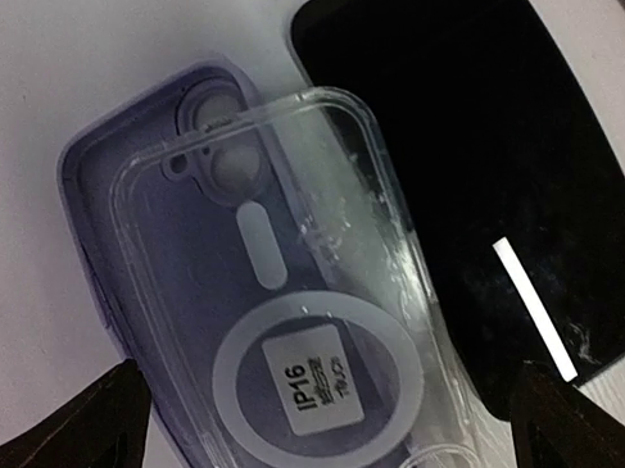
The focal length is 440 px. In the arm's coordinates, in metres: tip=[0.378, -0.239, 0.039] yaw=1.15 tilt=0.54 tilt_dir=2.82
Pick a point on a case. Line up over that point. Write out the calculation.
Case: at (266, 295)
Spot straight below the gripper: (337, 361)
Offset right in the image ≈ -0.022 m
Offset up in the image ≈ 0.020 m
Image right, in the arm's axes = (cos(yaw), sin(yaw)) = (cos(1.15), sin(1.15)) = (0.408, 0.913)
Image up, in the arm's axes = (-sin(yaw), cos(yaw)) = (-0.913, 0.408)
Move = offset right × image right + offset up × image up = -0.022 × (0.408, 0.913) + 0.020 × (-0.913, 0.408) = (-0.027, -0.012) m
Goal = tip + move = (0.378, -0.239) + (-0.027, -0.012) = (0.351, -0.251) m
Distance to move = √((-0.027)² + (-0.012)²) = 0.030 m
Lined up already (within 0.02 m)? 0.030 ≥ 0.02, so no
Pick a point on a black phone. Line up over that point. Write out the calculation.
Black phone: at (534, 241)
Spot straight below the gripper: (337, 361)
Offset right in the image ≈ 0.057 m
Offset up in the image ≈ 0.036 m
Image right, in the arm's axes = (cos(yaw), sin(yaw)) = (cos(1.15), sin(1.15)) = (0.408, 0.913)
Image up, in the arm's axes = (-sin(yaw), cos(yaw)) = (-0.913, 0.408)
Move = offset right × image right + offset up × image up = 0.057 × (0.408, 0.913) + 0.036 × (-0.913, 0.408) = (-0.010, 0.067) m
Goal = tip + move = (0.378, -0.239) + (-0.010, 0.067) = (0.368, -0.172) m
Distance to move = √((-0.010)² + 0.067²) = 0.068 m
Lined up already (within 0.02 m)? 0.068 ≥ 0.02, so no
